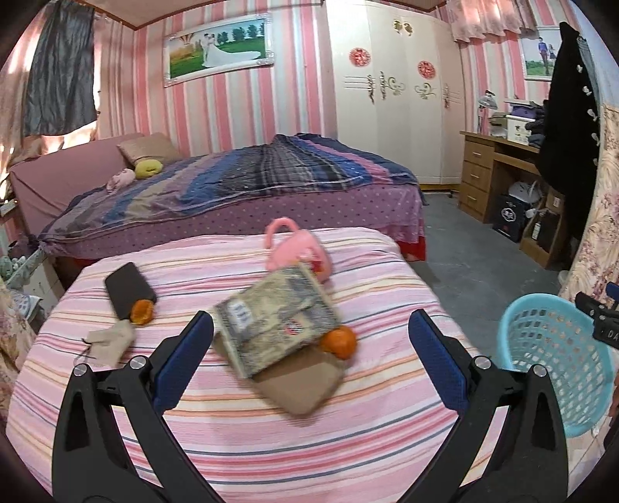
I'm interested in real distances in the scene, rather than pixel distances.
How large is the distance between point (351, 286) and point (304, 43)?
2942mm

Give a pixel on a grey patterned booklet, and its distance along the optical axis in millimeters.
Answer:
(276, 329), 235 millimeters

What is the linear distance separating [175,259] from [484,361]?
1.505ft

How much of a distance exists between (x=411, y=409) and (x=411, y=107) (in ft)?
8.407

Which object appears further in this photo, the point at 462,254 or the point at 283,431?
the point at 462,254

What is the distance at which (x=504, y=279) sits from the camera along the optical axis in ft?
3.277

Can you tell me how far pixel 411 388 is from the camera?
0.602 ft

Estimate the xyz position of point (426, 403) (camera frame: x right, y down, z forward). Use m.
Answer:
(0.108, 0.145, 0.165)

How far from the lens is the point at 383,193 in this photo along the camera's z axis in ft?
2.888

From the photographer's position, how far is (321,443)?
149mm

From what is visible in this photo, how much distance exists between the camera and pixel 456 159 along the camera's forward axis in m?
2.245

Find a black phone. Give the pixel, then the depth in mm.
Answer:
[129,292], 311 mm

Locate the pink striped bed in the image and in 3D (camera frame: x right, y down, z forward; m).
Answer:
(271, 445), at (-0.033, 0.169, 0.149)

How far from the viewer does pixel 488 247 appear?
1.308 metres

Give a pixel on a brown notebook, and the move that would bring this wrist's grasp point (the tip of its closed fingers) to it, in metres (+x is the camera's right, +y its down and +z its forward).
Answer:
(300,383), offset (-0.009, 0.097, 0.073)

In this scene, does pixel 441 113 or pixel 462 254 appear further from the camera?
pixel 441 113

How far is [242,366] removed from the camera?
21.2 cm

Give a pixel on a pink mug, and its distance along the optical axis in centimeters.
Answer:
[298,247], 30.7 centimeters

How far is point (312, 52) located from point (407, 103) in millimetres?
1255

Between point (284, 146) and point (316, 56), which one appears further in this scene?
point (316, 56)

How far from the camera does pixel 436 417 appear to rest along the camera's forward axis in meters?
0.150

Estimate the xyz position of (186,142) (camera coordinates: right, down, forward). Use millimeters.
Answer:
(-1477, -1245, 2402)

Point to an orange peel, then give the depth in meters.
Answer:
(340, 340), 0.223 meters
